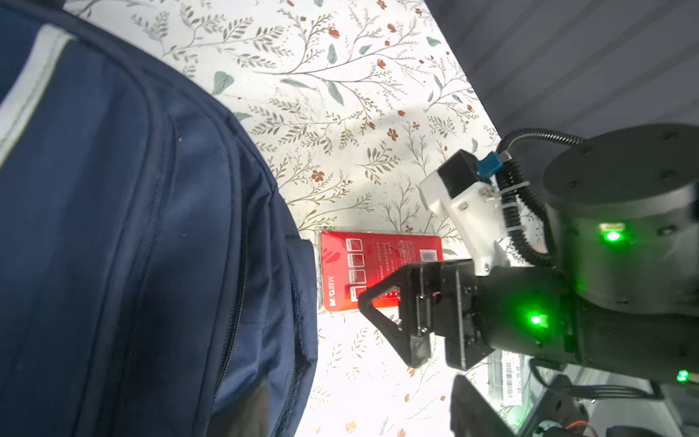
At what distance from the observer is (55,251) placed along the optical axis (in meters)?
0.125

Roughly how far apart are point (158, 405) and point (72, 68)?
0.570ft

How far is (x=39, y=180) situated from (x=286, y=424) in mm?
189

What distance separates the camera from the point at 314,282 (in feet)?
0.822

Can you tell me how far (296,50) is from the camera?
35.6 cm

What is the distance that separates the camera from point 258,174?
0.710 ft

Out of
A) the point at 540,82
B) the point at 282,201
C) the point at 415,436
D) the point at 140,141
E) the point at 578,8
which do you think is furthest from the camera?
the point at 540,82

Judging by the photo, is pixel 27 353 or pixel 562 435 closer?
pixel 27 353

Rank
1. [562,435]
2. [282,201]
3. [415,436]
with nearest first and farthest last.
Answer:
[282,201], [415,436], [562,435]

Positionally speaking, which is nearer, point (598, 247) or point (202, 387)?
point (598, 247)

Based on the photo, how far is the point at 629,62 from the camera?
37.0cm

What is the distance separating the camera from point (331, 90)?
0.361 m

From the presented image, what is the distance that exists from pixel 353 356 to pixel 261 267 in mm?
144

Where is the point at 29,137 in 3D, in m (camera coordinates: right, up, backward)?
(-0.148, 0.035, -0.137)

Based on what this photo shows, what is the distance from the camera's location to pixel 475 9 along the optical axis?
49.8 centimetres

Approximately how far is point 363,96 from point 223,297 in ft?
1.006

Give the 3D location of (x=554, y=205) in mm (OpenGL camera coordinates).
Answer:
(92, 5, -124)

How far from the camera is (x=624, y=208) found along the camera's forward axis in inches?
4.07

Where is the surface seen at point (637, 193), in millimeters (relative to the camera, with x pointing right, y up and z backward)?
(109, 9, -103)

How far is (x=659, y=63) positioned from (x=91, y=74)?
1.887ft

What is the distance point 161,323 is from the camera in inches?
5.45

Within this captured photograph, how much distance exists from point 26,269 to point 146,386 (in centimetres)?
6.8
